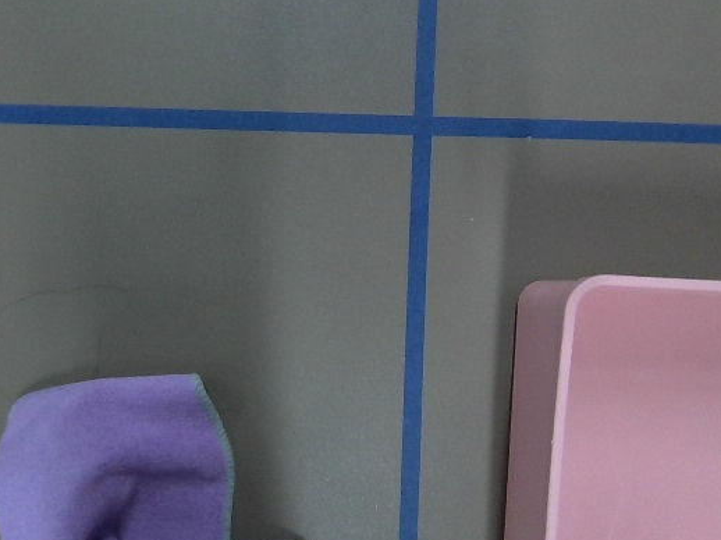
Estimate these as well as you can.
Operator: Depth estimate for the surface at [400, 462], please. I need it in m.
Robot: 0.349 m.
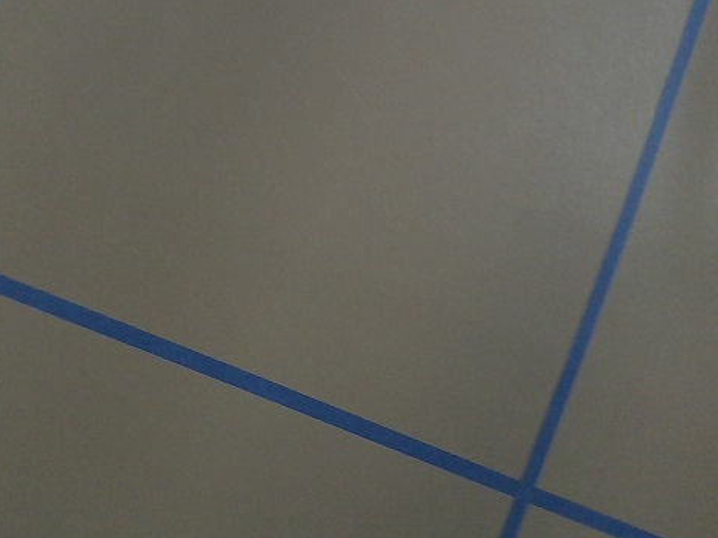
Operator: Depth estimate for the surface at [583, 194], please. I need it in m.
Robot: 0.448 m.
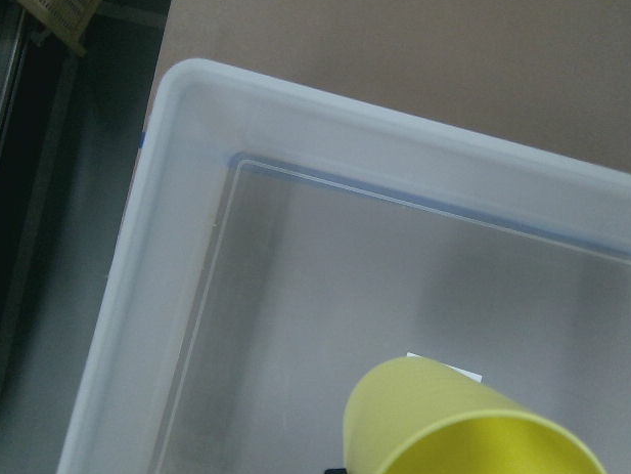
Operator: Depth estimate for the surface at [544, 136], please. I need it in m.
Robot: 0.279 m.
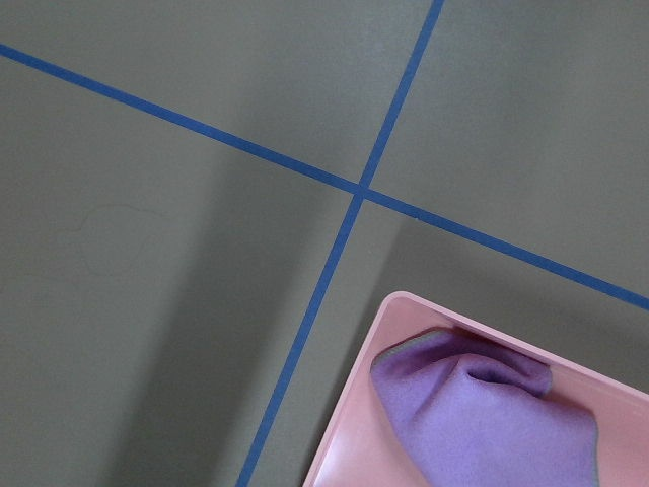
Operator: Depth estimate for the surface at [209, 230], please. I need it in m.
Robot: 0.432 m.
